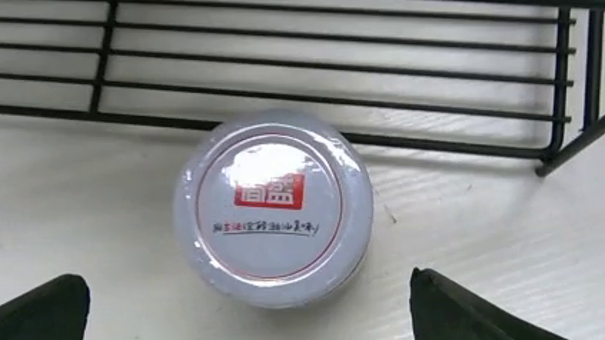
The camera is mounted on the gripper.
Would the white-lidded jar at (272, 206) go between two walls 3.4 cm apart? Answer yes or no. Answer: No.
